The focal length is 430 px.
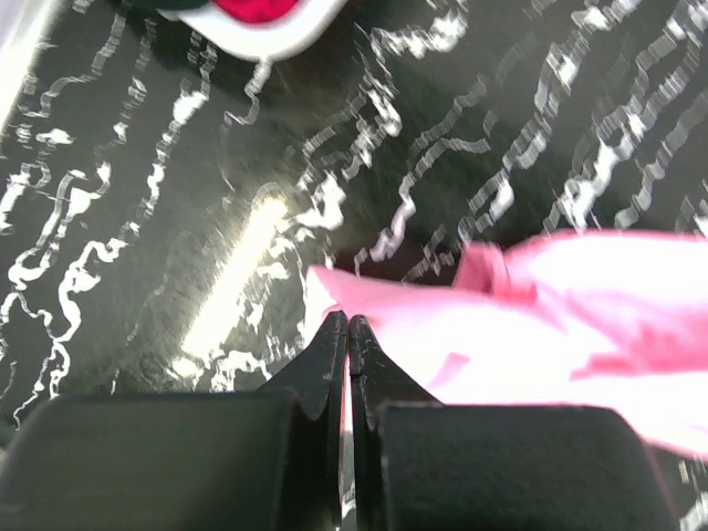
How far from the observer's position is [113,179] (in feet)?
1.05

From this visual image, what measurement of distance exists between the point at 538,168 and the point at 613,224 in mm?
72

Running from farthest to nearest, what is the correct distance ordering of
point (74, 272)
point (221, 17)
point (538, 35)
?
point (74, 272) > point (538, 35) > point (221, 17)

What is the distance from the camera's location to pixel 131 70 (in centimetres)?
31.0

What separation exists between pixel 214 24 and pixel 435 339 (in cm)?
22.7

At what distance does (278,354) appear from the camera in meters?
0.34

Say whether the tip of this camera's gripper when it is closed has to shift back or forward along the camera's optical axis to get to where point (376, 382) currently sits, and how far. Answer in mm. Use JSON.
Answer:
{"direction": "back", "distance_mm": 62}

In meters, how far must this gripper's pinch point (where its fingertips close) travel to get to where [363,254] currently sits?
0.18

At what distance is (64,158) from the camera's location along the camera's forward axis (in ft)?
1.05

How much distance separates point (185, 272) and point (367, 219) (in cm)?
14.6

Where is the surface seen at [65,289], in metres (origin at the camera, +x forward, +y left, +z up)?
(0.334, 0.227, -0.015)

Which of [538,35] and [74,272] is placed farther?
[74,272]

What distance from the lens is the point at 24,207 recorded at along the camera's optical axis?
0.33 m

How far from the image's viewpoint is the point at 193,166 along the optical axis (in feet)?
1.05

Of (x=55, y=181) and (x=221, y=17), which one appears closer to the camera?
(x=221, y=17)

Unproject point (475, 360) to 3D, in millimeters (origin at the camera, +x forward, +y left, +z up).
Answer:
(304, -84, -64)

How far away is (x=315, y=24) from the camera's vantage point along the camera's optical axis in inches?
8.14

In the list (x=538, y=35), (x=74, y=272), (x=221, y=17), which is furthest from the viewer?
(x=74, y=272)

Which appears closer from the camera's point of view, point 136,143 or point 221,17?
point 221,17

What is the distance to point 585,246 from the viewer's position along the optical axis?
318mm

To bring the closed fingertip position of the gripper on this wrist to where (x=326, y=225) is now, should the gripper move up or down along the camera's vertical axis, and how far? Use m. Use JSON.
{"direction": "up", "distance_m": 0.053}

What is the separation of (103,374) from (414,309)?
254 mm

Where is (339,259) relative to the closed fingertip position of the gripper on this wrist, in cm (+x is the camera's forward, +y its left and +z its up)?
(18.0, 1.1, 2.7)

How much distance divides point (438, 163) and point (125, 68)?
23.8cm

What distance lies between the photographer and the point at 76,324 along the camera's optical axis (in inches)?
13.31

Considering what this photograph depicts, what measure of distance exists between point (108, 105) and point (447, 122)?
0.25 meters

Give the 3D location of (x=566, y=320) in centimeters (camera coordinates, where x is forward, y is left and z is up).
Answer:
(31.8, -15.7, -3.8)
